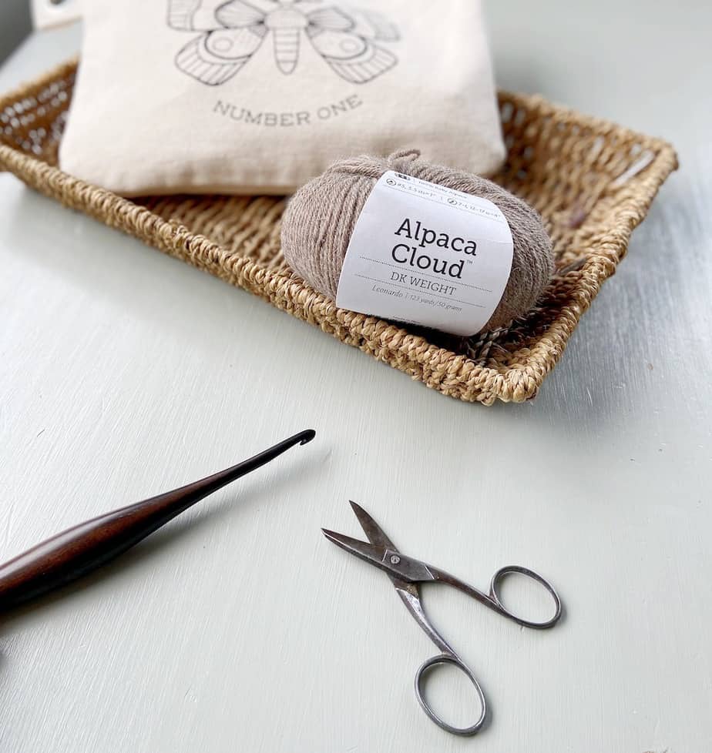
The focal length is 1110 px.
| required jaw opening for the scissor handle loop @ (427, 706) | 2cm |
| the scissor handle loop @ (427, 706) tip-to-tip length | 3cm |
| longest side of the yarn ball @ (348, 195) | 10cm |
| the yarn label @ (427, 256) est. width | 6cm |
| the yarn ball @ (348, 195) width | 7cm |
